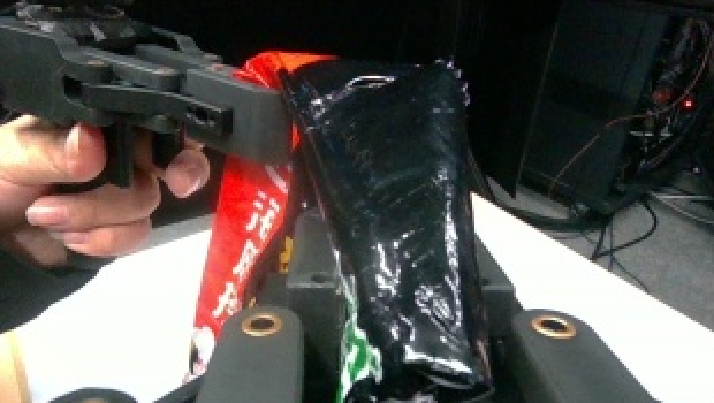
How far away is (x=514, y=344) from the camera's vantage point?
72mm

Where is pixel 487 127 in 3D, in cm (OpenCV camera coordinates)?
(42.4, -24.0, 168.4)

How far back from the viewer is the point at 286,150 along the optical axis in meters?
0.16

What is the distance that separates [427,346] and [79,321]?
0.49 metres

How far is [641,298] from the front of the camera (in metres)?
0.52

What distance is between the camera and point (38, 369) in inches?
16.01

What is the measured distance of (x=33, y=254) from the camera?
0.722ft

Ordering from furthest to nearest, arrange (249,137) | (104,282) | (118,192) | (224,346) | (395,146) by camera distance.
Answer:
(104,282) → (118,192) → (249,137) → (395,146) → (224,346)

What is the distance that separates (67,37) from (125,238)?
0.296 ft

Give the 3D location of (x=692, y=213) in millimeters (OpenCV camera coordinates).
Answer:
(1229, 45, 1902)

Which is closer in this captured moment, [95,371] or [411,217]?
[411,217]

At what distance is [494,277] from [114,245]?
19.2 centimetres

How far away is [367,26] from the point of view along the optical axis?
138.6cm

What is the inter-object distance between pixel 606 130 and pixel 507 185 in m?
0.34

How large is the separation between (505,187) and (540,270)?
1198 millimetres

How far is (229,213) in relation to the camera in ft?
0.62

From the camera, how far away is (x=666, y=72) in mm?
1752

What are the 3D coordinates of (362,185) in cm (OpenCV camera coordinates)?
(0.1, -0.3, 8.2)

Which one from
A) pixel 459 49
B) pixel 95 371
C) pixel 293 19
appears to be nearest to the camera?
pixel 95 371

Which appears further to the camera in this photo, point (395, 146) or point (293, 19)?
point (293, 19)

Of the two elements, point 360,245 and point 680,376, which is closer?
point 360,245

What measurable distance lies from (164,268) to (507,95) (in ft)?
4.32

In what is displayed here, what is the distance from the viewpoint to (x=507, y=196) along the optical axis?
1783mm
